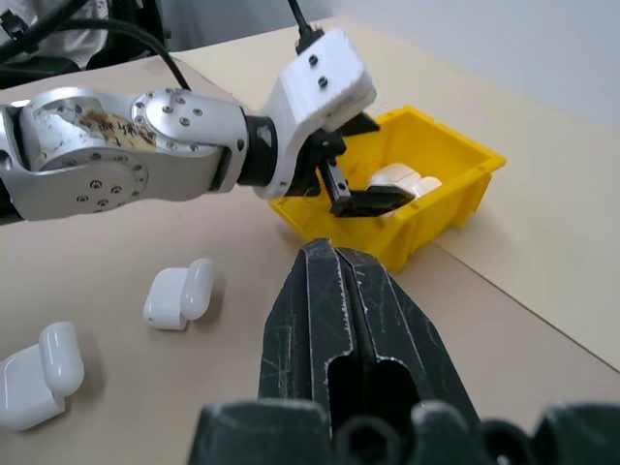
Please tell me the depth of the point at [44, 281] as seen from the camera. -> 30.1 centimetres
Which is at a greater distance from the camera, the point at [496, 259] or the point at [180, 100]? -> the point at [496, 259]
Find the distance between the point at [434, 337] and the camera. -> 6.5 centimetres
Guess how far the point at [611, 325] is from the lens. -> 29.9 centimetres
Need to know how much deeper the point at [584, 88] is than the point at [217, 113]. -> 29.2 centimetres
